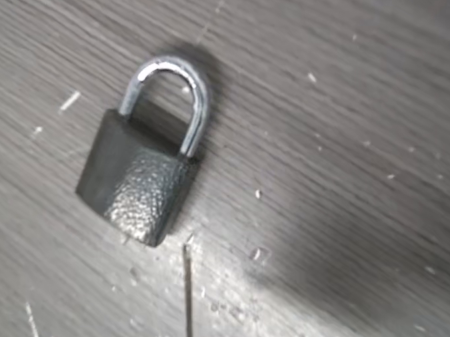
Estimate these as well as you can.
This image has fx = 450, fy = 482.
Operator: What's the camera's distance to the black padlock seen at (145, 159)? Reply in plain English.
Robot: Approximately 5.1 inches.
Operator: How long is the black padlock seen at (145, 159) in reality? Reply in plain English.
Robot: My estimate is 2.0 inches.
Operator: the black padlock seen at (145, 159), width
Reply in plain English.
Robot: roughly 1.2 inches
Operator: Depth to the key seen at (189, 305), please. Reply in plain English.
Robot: The camera is 5.7 inches from the key seen at (189, 305).
